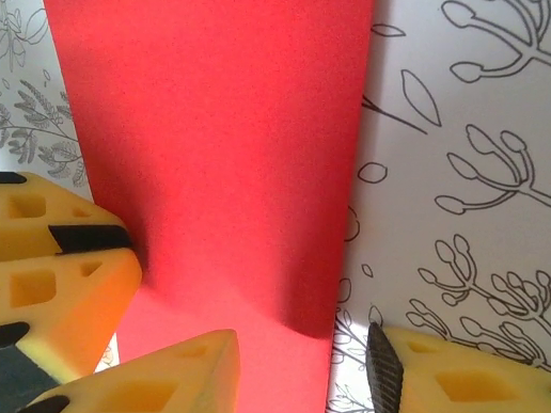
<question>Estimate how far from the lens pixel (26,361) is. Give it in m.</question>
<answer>0.103 m</answer>
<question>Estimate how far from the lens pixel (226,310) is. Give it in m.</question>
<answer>0.121 m</answer>
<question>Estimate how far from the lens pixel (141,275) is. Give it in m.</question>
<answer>0.140 m</answer>
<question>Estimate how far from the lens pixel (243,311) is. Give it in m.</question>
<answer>0.116 m</answer>
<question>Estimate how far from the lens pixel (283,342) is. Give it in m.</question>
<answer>0.110 m</answer>
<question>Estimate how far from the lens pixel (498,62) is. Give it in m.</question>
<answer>0.061 m</answer>
